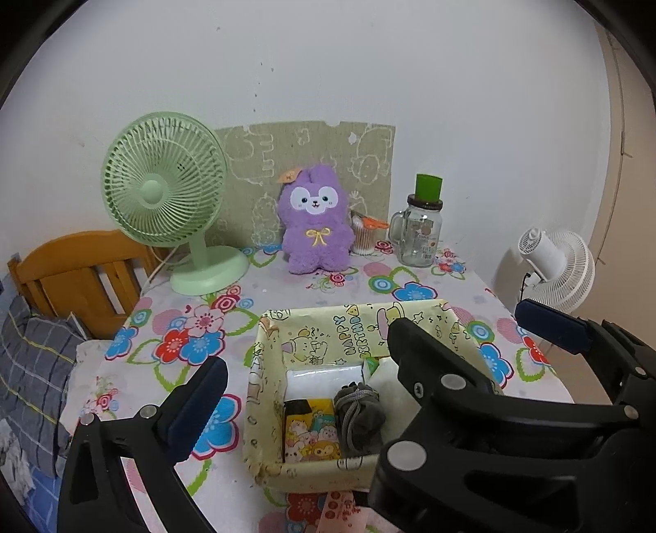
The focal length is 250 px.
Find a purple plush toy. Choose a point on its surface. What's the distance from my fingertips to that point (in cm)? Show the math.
Where the fingertips would meet: pixel (330, 352), depth ≈ 13.1 cm
Purple plush toy: pixel (313, 206), depth ≈ 44.7 cm
Ahead = object depth - fingertip depth = 44.7 - 13.1 = 31.6 cm
Right of the fingertips ≈ -3.2 cm
Down from the fingertips ≈ -18.2 cm
Total distance = sqrt(ahead^2 + right^2 + down^2) = sqrt(31.6^2 + (-3.2)^2 + (-18.2)^2) = 36.6 cm
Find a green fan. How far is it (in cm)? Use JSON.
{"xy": [165, 165], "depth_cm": 25.1}
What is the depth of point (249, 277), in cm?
46.5
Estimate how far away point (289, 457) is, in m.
0.17
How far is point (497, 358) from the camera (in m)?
0.30
